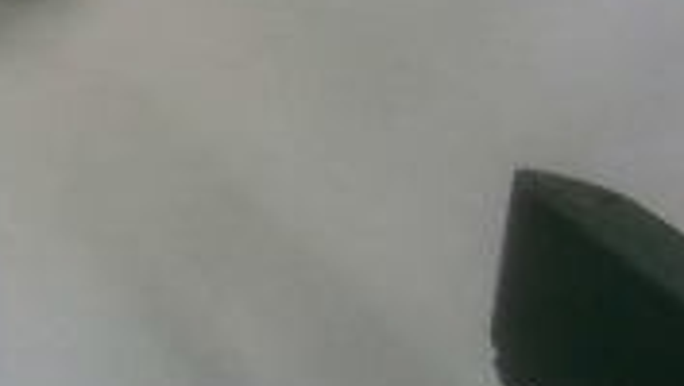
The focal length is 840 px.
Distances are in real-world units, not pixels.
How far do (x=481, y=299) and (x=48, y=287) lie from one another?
91 mm

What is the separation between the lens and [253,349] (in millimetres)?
176

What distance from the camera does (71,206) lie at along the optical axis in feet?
0.592

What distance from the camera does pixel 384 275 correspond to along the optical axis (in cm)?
18.6

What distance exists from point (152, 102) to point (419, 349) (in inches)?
3.16

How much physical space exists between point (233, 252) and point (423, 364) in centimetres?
4.5

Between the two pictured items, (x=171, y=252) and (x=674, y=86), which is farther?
(x=674, y=86)

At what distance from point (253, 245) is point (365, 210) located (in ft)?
0.085

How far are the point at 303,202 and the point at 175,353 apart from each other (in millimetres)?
43

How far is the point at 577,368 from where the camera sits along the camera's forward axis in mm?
93

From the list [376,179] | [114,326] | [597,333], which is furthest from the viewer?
[376,179]

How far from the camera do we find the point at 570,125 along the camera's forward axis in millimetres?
205

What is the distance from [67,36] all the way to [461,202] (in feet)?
0.327

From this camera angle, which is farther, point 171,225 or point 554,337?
point 171,225

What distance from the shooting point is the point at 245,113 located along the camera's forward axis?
0.195 meters

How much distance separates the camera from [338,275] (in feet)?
0.605

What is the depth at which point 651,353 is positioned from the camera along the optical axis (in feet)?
0.269

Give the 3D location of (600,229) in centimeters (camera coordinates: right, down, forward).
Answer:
(2.4, 0.3, 8.9)

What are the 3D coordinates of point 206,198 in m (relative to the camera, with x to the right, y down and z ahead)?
(-0.030, 0.001, 0.186)

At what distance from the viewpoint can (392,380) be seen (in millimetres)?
178

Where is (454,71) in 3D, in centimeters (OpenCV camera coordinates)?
(2.5, -2.9, 20.6)

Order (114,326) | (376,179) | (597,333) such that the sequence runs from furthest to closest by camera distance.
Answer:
(376,179) → (114,326) → (597,333)
